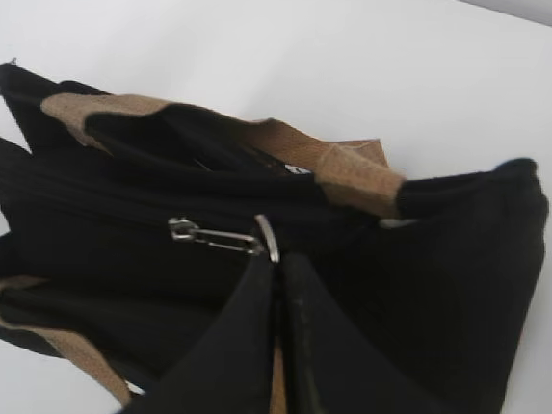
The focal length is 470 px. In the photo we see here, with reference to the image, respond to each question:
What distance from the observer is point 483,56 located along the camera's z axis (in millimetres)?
332

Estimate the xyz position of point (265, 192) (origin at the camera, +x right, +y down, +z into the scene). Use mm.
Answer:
(-4, -5, 168)

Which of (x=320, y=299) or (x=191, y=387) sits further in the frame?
(x=320, y=299)

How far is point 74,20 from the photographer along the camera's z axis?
481mm

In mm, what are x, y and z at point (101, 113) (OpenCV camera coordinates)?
(-70, -38, 190)

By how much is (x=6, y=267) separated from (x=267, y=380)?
6.32 inches

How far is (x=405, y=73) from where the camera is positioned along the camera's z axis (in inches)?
13.69

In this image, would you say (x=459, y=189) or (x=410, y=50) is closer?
(x=459, y=189)

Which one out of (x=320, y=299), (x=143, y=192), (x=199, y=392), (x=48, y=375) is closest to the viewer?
(x=199, y=392)

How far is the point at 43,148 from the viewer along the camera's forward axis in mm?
207

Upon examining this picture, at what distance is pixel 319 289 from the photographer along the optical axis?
10.0cm

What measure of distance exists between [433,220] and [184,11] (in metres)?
0.372

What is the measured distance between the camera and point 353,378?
0.228 ft

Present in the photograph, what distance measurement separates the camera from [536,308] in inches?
10.82

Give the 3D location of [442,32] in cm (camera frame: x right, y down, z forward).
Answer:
(12.4, -13.0, 34.8)

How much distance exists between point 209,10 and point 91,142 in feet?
0.934

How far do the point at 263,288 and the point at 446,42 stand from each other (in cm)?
31.0

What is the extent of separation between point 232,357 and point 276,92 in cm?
32.5

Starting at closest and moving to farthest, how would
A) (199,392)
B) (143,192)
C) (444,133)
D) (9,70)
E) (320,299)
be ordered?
1. (199,392)
2. (320,299)
3. (143,192)
4. (9,70)
5. (444,133)

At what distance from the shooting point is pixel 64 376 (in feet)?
1.194

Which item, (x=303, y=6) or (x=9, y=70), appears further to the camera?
(x=303, y=6)

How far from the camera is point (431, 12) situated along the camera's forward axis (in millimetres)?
356

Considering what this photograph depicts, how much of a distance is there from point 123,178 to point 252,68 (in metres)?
0.236
